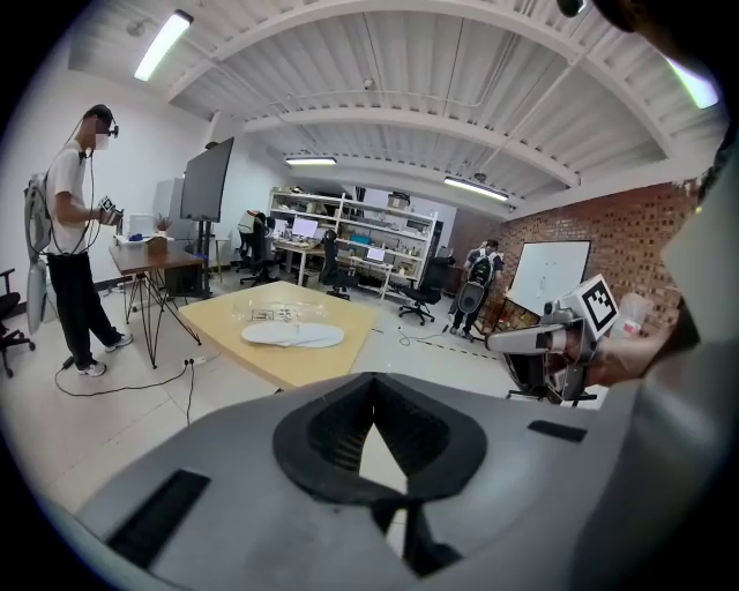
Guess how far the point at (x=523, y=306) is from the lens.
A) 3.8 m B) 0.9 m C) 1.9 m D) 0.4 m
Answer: C
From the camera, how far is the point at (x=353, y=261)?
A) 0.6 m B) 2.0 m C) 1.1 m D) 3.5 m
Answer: D
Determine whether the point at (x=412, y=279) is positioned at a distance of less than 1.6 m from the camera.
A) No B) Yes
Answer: A
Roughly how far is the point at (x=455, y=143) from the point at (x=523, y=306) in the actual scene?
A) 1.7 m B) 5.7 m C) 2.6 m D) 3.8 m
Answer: C
